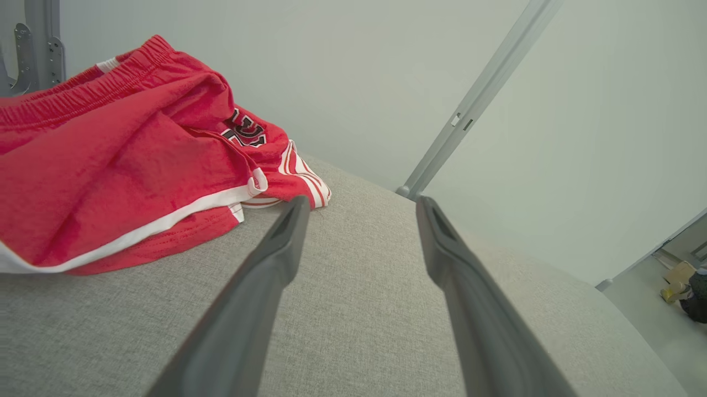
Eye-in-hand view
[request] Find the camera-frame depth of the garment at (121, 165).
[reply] 16.6 cm
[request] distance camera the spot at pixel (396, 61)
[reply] 60.5 cm
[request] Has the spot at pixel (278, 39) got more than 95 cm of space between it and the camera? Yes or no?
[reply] no
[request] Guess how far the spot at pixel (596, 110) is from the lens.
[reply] 69.0 cm
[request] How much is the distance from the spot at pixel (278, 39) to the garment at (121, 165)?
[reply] 50.6 cm
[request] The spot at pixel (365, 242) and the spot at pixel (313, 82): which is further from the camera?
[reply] the spot at pixel (313, 82)
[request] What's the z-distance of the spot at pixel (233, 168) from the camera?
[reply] 23.7 cm
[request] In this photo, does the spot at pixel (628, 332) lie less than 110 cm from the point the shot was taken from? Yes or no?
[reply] yes
